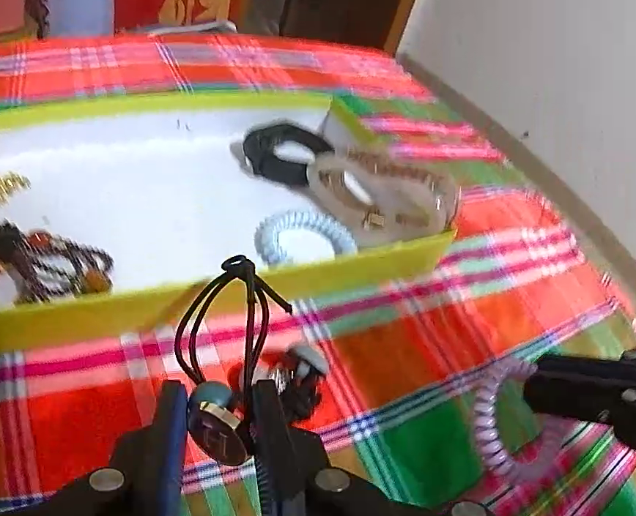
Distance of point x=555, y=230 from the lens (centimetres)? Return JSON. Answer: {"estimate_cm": 37.5}
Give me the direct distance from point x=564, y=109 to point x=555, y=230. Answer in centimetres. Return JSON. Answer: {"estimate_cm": 153.6}
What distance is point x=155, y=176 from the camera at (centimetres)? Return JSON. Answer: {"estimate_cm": 25.4}
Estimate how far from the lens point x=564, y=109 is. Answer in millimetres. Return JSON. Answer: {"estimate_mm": 1557}
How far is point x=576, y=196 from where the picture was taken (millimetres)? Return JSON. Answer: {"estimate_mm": 1629}
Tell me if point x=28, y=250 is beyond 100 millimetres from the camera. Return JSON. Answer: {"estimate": true}
